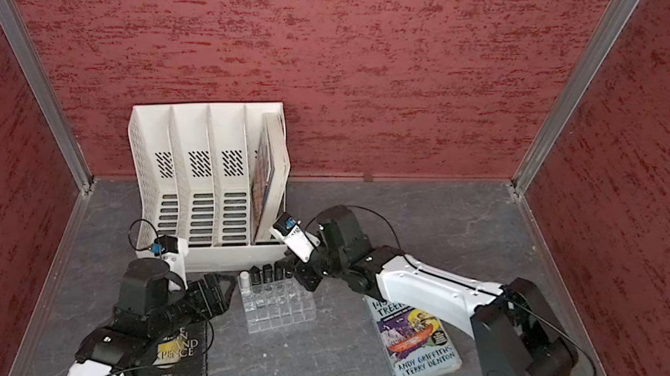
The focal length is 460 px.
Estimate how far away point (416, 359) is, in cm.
89.2
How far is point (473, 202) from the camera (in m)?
1.193
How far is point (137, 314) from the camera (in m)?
0.606
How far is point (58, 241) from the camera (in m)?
1.156
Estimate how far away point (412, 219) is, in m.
1.159
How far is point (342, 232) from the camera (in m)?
0.730
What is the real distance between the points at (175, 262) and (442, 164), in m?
0.814
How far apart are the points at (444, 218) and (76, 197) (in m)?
0.983
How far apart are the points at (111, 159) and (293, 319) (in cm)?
66.6
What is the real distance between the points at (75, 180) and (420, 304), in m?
0.990
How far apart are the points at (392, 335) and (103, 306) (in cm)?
62.2
